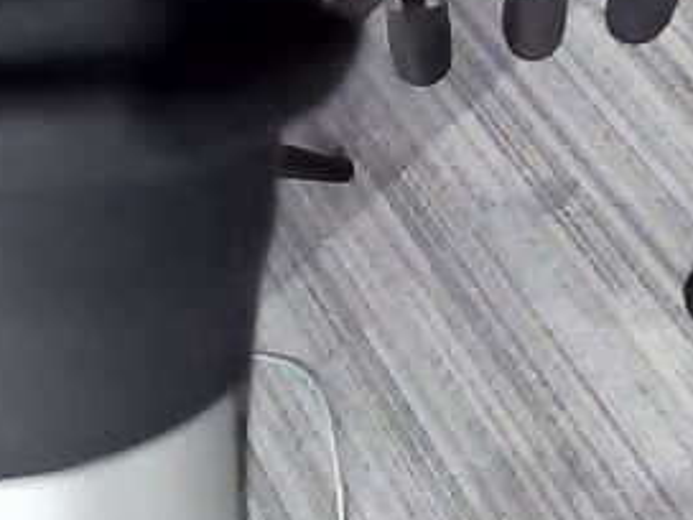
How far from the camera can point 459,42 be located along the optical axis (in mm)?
709

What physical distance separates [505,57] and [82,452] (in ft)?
2.169

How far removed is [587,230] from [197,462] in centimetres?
59.6

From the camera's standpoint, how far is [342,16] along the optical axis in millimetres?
70

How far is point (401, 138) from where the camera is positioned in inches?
29.31

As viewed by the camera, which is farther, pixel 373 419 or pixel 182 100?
pixel 373 419

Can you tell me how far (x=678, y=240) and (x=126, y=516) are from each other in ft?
1.930

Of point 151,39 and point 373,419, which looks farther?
point 373,419

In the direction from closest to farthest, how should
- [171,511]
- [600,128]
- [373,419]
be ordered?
[171,511]
[600,128]
[373,419]

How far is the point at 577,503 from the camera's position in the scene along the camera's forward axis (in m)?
0.635

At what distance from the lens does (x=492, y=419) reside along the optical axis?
0.681 m

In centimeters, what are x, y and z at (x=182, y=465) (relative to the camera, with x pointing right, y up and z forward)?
(-1.6, -2.0, 8.1)

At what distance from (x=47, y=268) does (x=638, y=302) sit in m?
0.603

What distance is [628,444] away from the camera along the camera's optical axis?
61.1cm

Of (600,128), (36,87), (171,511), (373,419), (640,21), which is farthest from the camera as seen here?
(373,419)

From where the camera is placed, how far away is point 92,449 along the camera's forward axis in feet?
0.247

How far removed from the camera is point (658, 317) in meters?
0.599

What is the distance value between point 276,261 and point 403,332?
0.564 ft

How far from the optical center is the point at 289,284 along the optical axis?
0.820m

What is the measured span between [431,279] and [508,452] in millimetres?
169

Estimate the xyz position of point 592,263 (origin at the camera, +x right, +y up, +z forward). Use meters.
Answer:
(0.206, -0.003, 0.632)

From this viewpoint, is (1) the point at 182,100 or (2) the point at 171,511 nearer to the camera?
(1) the point at 182,100

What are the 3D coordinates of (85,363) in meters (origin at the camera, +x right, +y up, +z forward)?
(-0.022, -0.009, 0.071)
